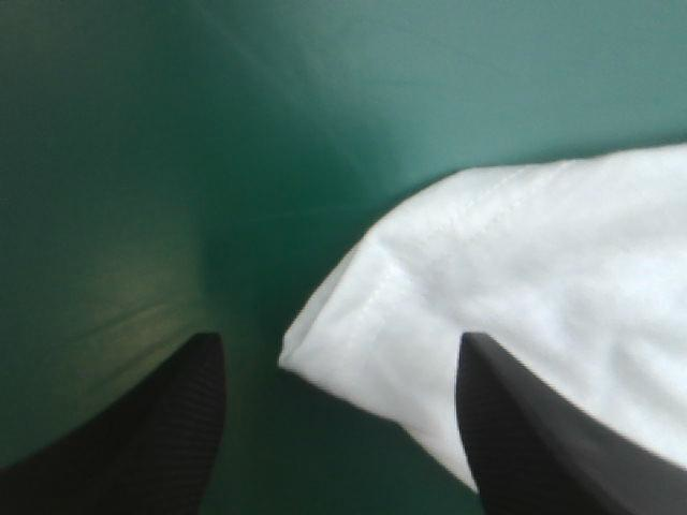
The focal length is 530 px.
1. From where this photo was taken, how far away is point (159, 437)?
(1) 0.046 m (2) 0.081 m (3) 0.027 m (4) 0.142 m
(2) 0.081 m
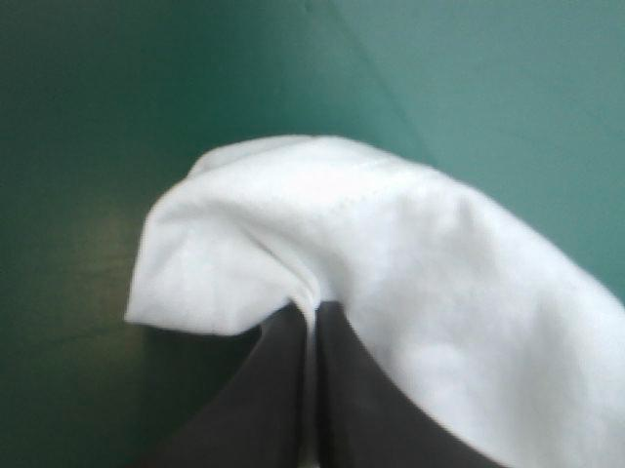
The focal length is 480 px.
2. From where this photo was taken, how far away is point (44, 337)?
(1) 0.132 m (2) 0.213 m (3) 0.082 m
(1) 0.132 m
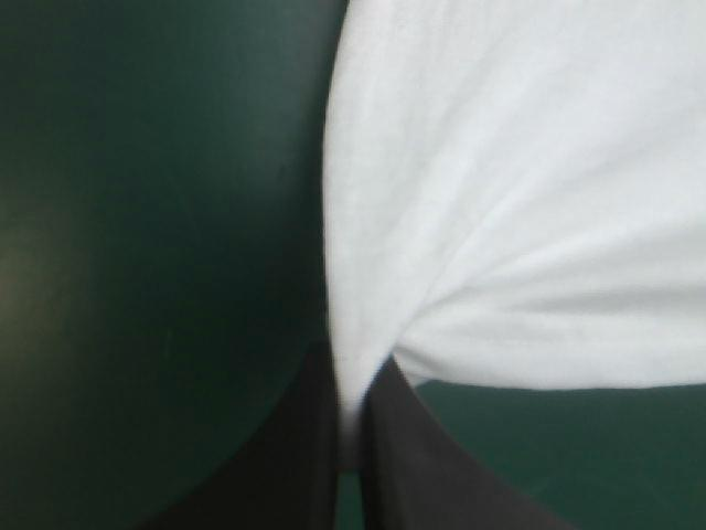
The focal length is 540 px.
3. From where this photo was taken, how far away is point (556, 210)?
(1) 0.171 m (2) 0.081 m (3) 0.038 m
(1) 0.171 m
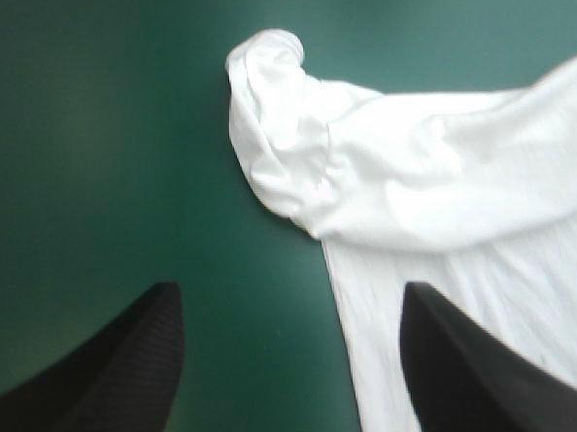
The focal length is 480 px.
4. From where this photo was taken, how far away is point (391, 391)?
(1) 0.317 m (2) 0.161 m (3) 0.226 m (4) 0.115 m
(1) 0.317 m
